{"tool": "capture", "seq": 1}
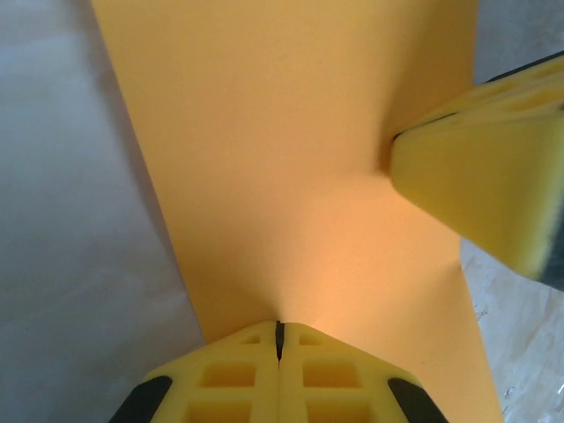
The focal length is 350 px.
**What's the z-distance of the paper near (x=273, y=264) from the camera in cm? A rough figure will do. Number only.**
9

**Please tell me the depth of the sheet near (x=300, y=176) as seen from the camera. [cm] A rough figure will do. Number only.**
9

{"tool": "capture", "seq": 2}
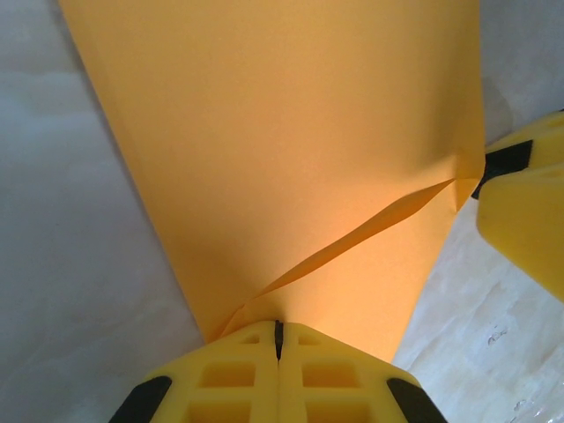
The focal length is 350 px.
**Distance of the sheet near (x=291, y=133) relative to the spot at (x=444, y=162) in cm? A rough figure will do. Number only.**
6

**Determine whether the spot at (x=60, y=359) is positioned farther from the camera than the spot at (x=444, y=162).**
no

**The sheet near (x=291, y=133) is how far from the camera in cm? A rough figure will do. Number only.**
8

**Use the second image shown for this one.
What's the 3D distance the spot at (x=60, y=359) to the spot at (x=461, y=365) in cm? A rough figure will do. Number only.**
15

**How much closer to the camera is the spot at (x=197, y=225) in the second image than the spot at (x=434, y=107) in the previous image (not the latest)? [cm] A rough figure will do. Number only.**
3

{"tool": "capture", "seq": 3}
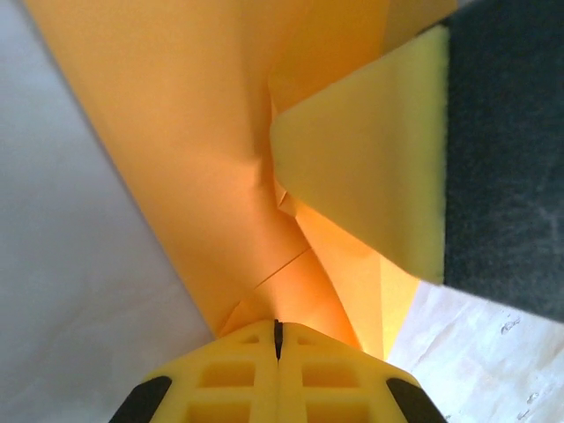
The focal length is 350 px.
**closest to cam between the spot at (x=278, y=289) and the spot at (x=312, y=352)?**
spot at (x=312, y=352)

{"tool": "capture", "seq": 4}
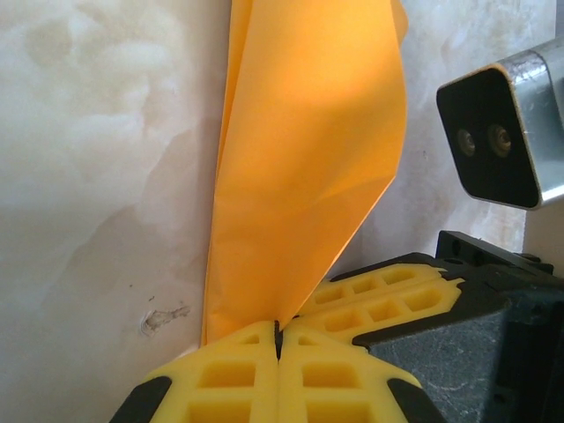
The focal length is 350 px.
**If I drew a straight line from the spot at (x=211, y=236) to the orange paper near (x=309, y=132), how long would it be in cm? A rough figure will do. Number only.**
4

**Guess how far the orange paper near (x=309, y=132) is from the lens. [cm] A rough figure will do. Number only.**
9

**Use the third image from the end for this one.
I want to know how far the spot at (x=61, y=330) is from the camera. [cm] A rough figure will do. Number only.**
7

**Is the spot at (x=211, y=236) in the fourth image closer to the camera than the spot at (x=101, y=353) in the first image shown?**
no

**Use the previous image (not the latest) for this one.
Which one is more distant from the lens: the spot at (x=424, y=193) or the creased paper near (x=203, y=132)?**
creased paper near (x=203, y=132)

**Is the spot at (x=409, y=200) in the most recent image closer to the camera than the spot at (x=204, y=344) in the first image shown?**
no

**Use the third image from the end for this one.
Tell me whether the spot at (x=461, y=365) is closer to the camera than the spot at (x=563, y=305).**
yes

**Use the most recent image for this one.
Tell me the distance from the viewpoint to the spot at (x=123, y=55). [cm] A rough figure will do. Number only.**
8

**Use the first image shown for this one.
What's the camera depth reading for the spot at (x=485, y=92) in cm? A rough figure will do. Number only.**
9

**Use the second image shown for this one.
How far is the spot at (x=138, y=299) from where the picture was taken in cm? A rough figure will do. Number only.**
7

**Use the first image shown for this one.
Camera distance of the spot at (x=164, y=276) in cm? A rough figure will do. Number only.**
8

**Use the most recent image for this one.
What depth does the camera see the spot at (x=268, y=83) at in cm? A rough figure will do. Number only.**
9

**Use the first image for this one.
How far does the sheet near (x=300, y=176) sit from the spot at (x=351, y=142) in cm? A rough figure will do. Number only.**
2

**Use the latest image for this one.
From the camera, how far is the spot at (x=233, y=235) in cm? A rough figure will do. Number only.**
9

